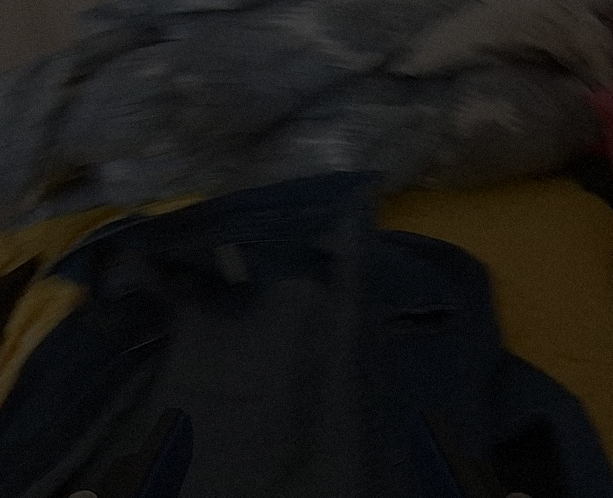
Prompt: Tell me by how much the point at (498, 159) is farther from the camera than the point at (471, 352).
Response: roughly 194 mm

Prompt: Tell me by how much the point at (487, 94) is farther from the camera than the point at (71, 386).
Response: roughly 172 mm

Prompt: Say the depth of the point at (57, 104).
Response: roughly 466 mm

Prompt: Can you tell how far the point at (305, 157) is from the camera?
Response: roughly 481 mm

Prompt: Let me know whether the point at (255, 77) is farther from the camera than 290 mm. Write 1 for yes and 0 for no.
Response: 1

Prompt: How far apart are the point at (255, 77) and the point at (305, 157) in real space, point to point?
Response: roughly 113 mm

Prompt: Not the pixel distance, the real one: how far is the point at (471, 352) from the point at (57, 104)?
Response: roughly 545 mm

